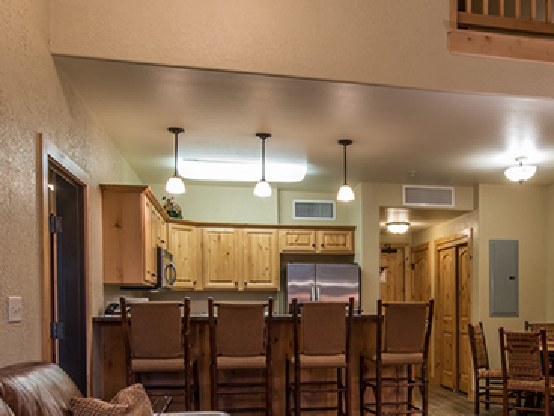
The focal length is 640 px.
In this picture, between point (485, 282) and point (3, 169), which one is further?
point (485, 282)

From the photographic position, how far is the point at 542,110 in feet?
15.2

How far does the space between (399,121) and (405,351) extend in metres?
1.80

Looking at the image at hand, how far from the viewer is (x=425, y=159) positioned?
6.32 metres

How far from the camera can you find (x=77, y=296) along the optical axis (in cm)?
451

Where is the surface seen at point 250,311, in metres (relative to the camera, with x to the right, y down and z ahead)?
(-0.17, 0.77, 4.64)

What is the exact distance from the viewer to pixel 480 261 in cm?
723

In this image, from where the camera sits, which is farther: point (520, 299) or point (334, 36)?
point (520, 299)

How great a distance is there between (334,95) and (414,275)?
20.6ft

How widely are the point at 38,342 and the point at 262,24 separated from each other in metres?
2.32

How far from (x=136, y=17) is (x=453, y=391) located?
5940 mm

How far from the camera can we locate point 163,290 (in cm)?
745

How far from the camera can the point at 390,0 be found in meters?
4.45

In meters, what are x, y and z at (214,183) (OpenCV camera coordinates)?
(-0.71, -0.25, 8.30)

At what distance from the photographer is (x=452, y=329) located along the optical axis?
8.15m

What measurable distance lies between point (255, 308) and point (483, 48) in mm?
2424

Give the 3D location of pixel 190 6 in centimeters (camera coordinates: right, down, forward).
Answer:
(-47, -116, 422)

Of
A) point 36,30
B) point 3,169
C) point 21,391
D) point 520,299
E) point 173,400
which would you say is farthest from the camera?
point 520,299

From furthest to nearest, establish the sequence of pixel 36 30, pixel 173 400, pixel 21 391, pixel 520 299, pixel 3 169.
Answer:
pixel 520 299
pixel 173 400
pixel 36 30
pixel 3 169
pixel 21 391

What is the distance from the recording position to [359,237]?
7510 millimetres

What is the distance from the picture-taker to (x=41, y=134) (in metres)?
3.75

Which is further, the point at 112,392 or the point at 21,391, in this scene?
the point at 112,392

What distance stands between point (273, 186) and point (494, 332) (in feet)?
10.6
